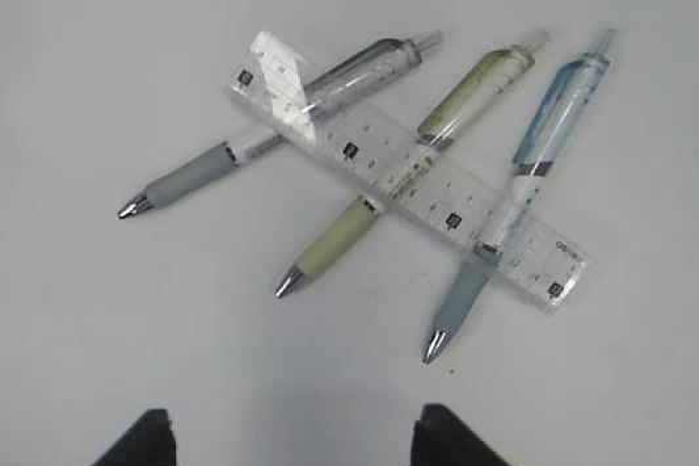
Do you know how far the fingertips are from the ruler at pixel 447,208, in metres? Tell me briefly. It's 0.167 meters.
Would the gripper have to move left or right to meet the yellow-green pen at pixel 336,234? Tell me briefly. From what I can see, right.
Quick check: fingertips to the blue pen at pixel 467,282, along the approach axis, how far, in metres? Tell me briefly. 0.144 meters from the fingertips.
Does the ray from the fingers go within 0.017 meters of the grey pen at pixel 218,164? (yes/no) no
What's the approach-axis offset to the grey pen at pixel 218,164 from the fingertips, in metres? Tell me briefly. Looks like 0.164 meters.
What's the horizontal offset of the blue pen at pixel 467,282 from the tool tip in this view, in metres? Tell me briefly. Roughly 0.076 meters right for the blue pen at pixel 467,282.
